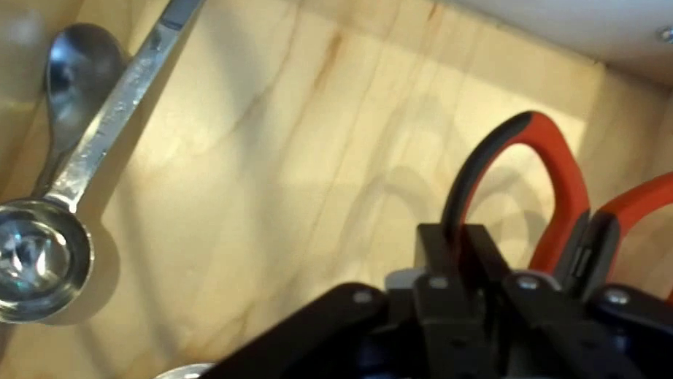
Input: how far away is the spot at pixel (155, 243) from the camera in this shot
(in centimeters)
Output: The distance between the camera and the spot at pixel (155, 243) comes out to 21.5 centimeters.
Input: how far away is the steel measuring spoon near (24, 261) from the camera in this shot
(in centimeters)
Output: The distance between the camera and the steel measuring spoon near (24, 261) comes out to 18.9 centimeters.
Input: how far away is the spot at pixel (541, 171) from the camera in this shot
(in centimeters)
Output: The distance between the camera and the spot at pixel (541, 171) comes out to 23.2 centimeters.
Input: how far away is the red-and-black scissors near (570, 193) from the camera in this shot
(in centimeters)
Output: The distance between the camera and the red-and-black scissors near (570, 193) comes out to 17.9 centimeters.
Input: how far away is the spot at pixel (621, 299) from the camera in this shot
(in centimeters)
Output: The distance between the camera and the spot at pixel (621, 299) comes out to 11.7 centimeters.
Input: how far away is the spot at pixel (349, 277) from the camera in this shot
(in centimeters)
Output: The distance between the camera and the spot at pixel (349, 277) comes out to 22.1 centimeters.
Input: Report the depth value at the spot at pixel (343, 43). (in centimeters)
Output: The spot at pixel (343, 43) has a depth from the camera of 22.7 centimeters.
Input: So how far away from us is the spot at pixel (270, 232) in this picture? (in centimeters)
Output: Seen from the camera, the spot at pixel (270, 232) lies at a depth of 22.0 centimeters.
